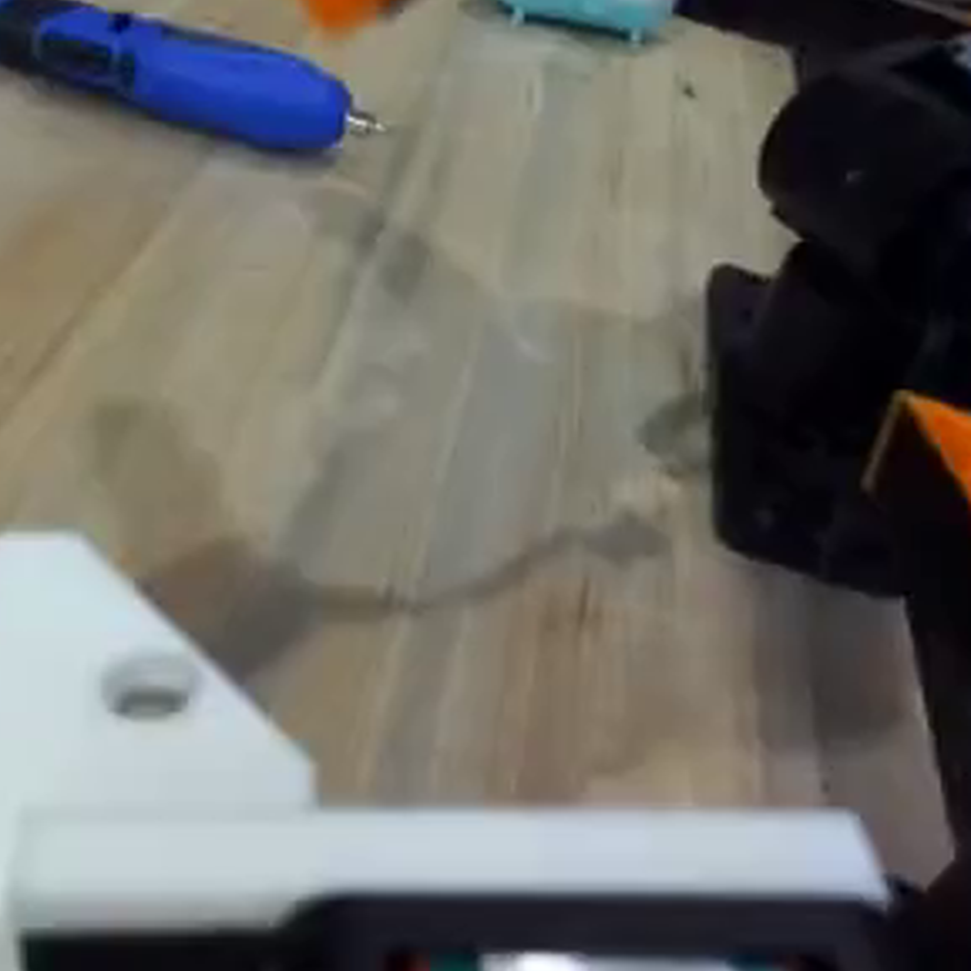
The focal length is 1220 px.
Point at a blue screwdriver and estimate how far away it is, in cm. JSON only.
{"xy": [213, 85], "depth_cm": 57.4}
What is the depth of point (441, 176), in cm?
61.9
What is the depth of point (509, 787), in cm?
33.4
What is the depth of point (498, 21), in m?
0.816
